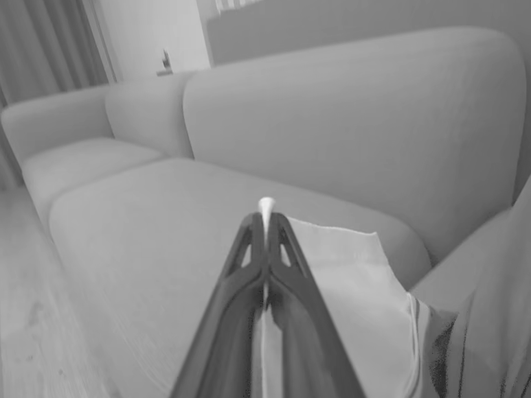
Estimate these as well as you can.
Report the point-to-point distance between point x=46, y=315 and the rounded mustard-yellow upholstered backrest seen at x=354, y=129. 1.17 m
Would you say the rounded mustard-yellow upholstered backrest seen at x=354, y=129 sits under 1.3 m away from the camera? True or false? True
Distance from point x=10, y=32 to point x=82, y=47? 0.54 m
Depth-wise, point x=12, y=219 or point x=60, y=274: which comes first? Point x=60, y=274
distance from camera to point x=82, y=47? 2.98 m
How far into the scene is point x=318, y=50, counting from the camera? 0.90 m
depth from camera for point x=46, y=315 1.13 m
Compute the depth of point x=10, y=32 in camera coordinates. 2.62 m
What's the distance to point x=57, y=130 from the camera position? 2.24 m
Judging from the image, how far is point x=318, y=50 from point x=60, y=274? 1.32 m
